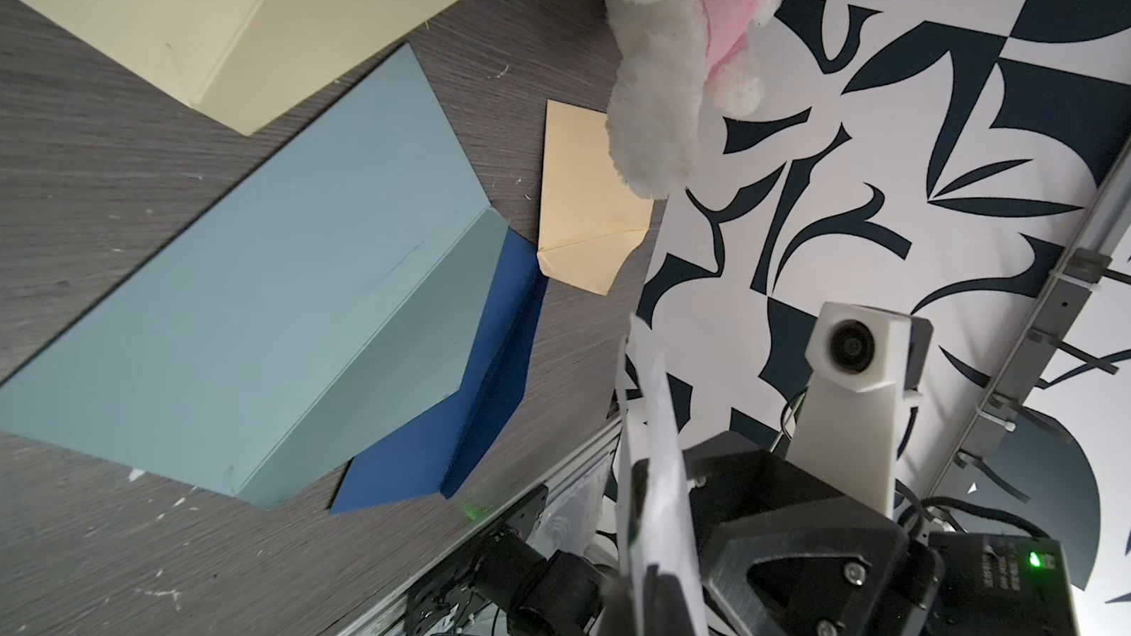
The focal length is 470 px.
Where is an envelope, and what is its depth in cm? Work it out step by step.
Location: (291, 330)
Endpoints: (186, 229), (368, 446)
Apparent size = sqrt((368 - 186)**2 + (446 - 229)**2) = 283 px
Actual size ~ 16.0 cm
Distance from the camera = focal length * actual size / apparent size = 470 * 16.0 / 283 = 26.6 cm
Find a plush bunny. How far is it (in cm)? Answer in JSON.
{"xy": [673, 11], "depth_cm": 31.3}
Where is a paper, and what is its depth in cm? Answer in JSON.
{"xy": [593, 215], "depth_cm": 45.2}
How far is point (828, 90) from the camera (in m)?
0.579
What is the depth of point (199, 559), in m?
0.253
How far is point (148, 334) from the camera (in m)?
0.196
